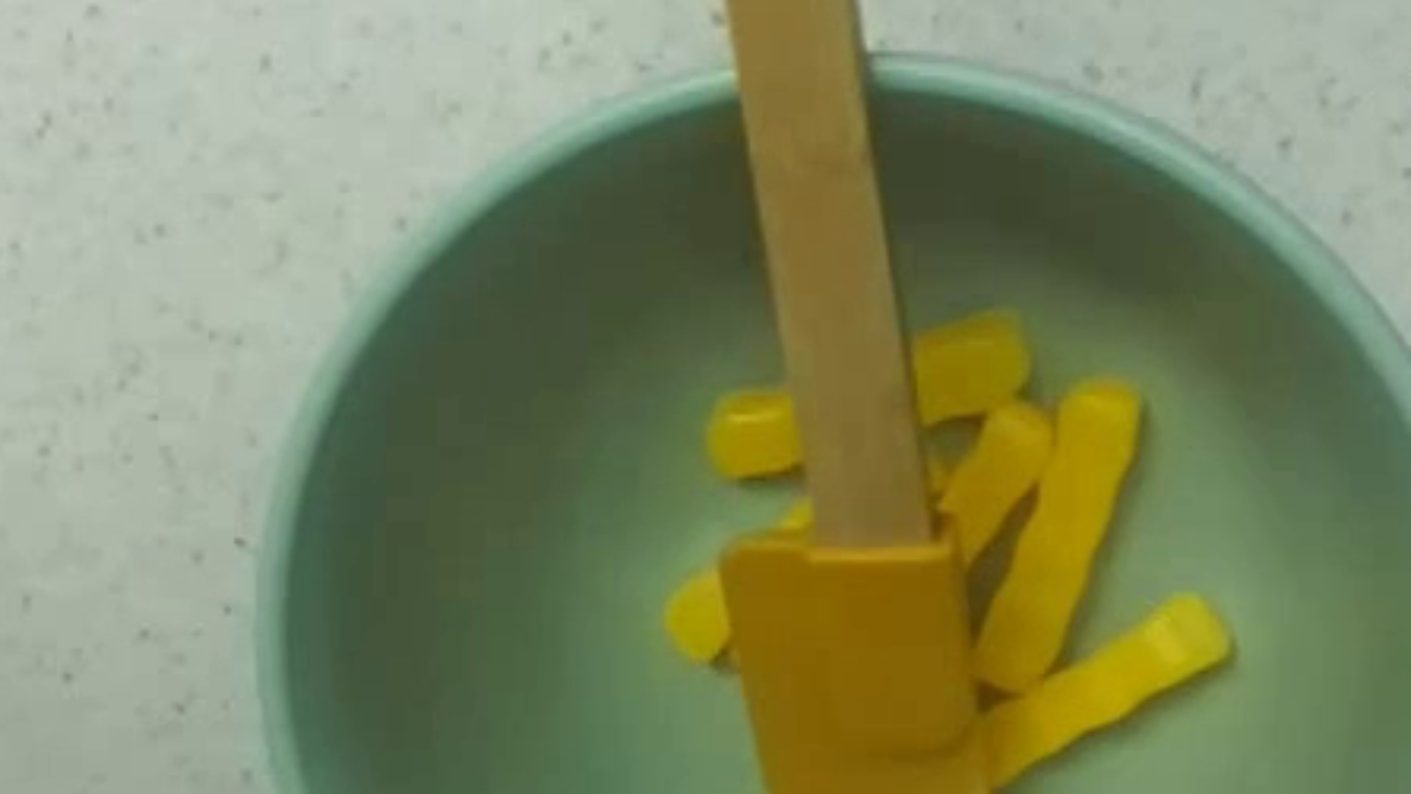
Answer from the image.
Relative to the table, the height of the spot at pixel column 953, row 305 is 1.8 cm.
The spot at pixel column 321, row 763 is 7.6 cm above the table.
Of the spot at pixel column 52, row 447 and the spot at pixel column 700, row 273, the spot at pixel column 700, row 273 is higher.
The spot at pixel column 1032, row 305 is 2.1 cm above the table.
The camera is 37.6 cm above the table.
